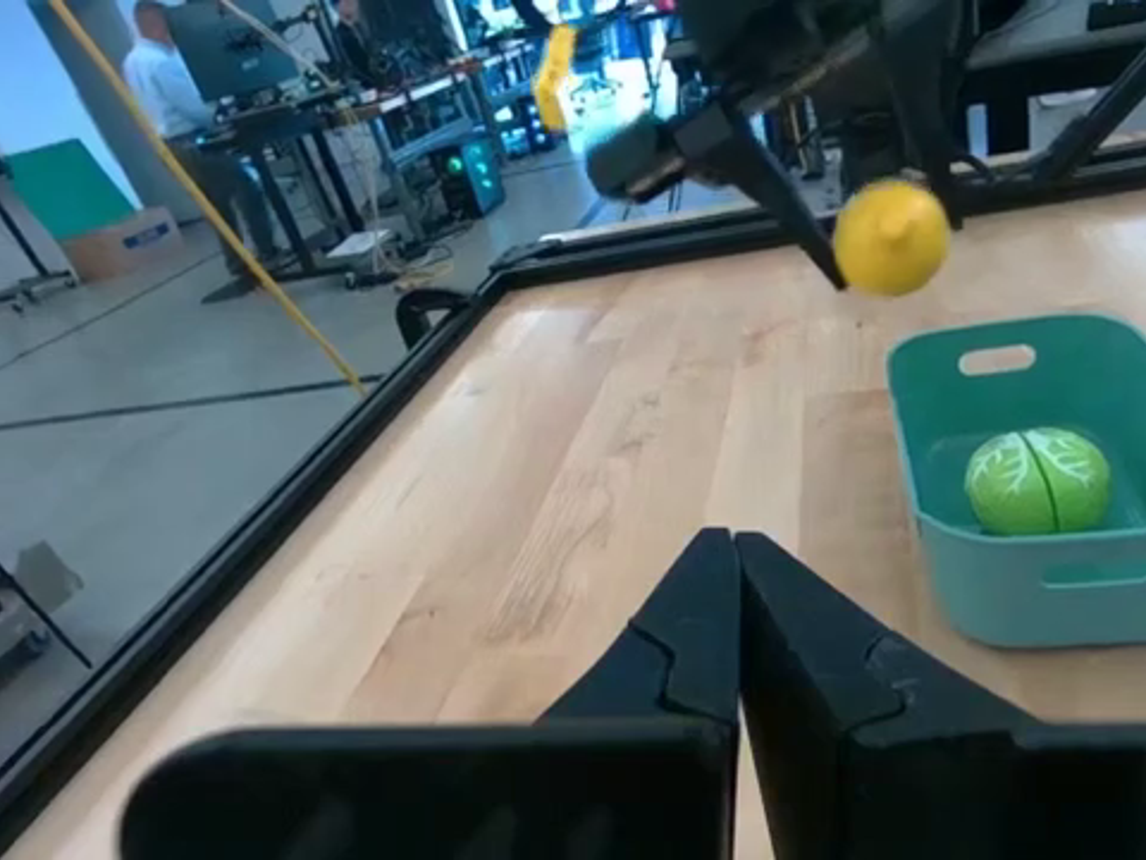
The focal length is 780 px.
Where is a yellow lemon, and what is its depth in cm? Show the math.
Location: (894, 228)
Endpoints: (834, 237), (949, 237)
Size in pixels = 949 − 834 = 115 px
Real size ≈ 4.1 cm
Distance from the camera = focal length × real size ÷ size in pixels = 780 × 4.1 ÷ 115 = 27.8 cm
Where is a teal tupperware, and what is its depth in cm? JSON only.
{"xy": [1106, 586], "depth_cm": 24.6}
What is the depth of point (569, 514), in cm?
40.8
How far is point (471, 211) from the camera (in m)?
4.308
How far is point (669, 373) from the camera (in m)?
0.522
